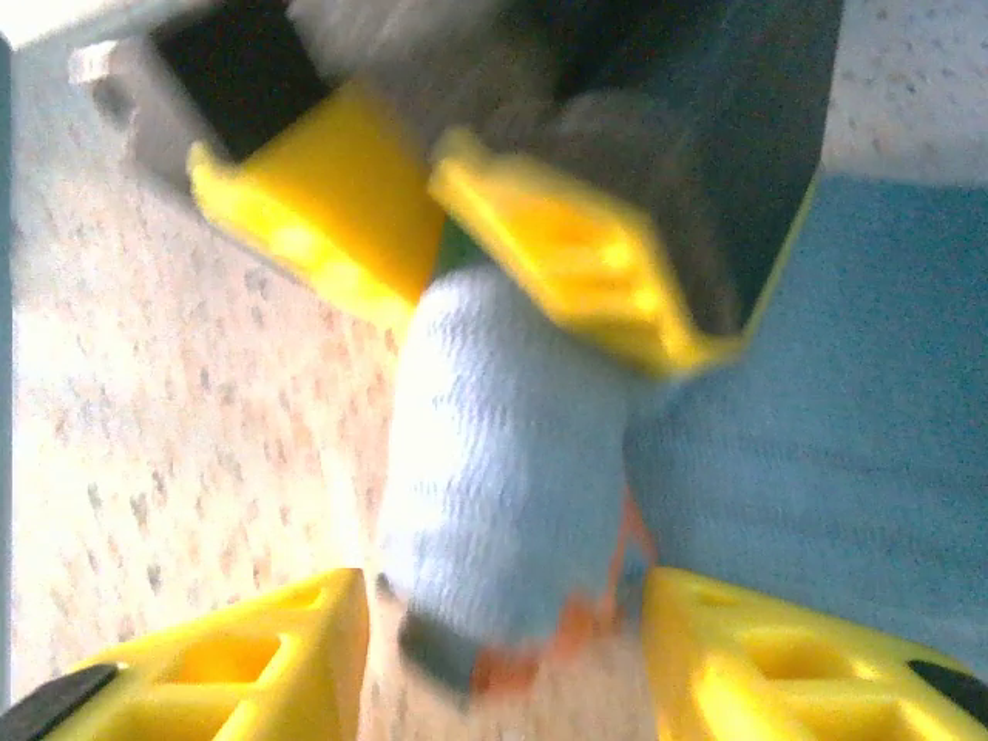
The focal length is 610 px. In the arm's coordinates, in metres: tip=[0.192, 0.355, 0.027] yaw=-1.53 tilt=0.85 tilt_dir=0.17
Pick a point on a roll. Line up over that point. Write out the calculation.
Roll: pixel (511, 463)
Going straight down, the gripper lands at: (505, 601)
Gap right in the image ≈ 0.005 m
Gap up in the image ≈ 0.015 m
Image right, in the arm's axes = (cos(yaw), sin(yaw)) = (cos(-1.53), sin(-1.53)) = (0.041, -0.999)
Image up, in the arm's axes = (-sin(yaw), cos(yaw)) = (0.999, 0.041)
Move = gap right * image right + gap up * image up = 0.005 * (0.041, -0.999) + 0.015 * (0.999, 0.041) = (0.015, -0.004) m
Goal = tip + move = (0.192, 0.355) + (0.015, -0.004) = (0.207, 0.351) m
Distance to move = sqrt(0.015^2 + (-0.004)^2) = 0.016 m
Lined up already (within 0.02 m)? 0.016 < 0.02, so yes
